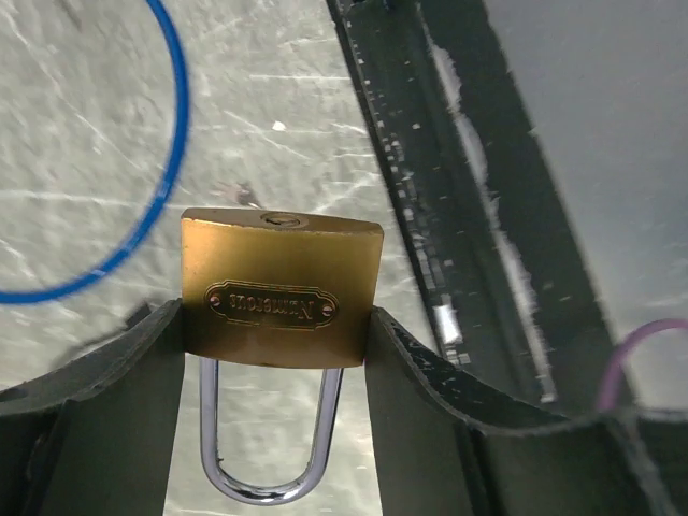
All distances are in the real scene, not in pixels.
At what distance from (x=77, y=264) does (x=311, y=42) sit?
30.0 centimetres

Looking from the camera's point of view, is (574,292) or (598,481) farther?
(574,292)

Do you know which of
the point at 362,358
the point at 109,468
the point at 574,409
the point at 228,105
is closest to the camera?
the point at 109,468

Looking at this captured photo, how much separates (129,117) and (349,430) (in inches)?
13.83

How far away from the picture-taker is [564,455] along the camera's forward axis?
4.4 cm

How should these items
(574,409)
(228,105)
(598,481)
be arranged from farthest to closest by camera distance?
(228,105), (574,409), (598,481)

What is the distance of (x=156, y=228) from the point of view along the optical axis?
41.2 cm

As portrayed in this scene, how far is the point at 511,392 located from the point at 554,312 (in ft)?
0.227

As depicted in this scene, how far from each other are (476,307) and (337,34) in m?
0.268

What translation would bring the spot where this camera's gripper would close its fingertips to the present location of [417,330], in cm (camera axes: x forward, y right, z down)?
(23.1, 7.8, 4.0)

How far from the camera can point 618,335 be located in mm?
360

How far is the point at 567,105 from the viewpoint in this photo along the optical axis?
0.388 metres

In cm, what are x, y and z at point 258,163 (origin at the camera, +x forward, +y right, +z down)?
(41.1, -7.7, -8.4)

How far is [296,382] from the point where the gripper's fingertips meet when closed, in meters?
0.249

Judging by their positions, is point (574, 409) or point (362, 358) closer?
point (362, 358)

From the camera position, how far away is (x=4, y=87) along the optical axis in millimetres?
451

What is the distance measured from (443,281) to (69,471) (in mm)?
340

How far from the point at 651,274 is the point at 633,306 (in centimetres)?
2.8

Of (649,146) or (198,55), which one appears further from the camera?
(198,55)

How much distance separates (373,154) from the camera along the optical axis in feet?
1.317

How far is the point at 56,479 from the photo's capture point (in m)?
0.059

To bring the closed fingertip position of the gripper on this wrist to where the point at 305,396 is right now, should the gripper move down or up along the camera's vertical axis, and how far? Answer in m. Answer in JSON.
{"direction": "down", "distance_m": 0.095}

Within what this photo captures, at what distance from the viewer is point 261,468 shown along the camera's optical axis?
0.374 meters

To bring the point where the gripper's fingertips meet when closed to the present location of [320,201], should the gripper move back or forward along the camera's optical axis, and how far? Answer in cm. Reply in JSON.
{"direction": "forward", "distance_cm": 25.3}

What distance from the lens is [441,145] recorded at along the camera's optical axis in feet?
1.298

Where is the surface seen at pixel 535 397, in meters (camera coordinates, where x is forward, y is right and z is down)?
(0.361, 0.143, 0.104)

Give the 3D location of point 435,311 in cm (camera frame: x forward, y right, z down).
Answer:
(37.9, 7.2, 4.2)
